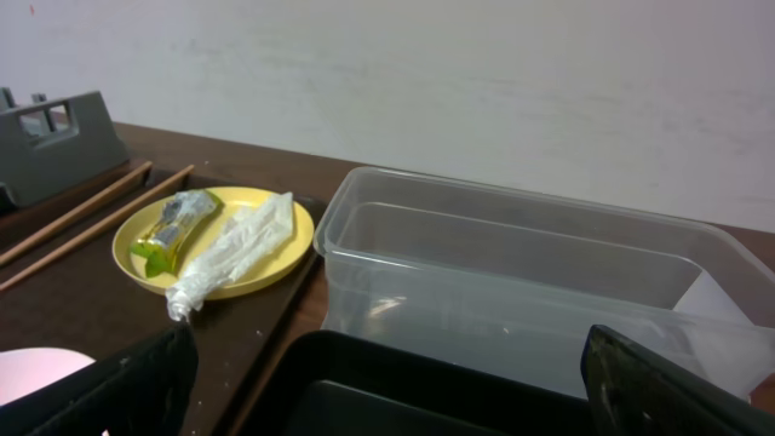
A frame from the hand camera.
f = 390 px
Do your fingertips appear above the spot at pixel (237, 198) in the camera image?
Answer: no
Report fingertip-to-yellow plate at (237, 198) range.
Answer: 0.410 m
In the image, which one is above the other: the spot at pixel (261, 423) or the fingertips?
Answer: the fingertips
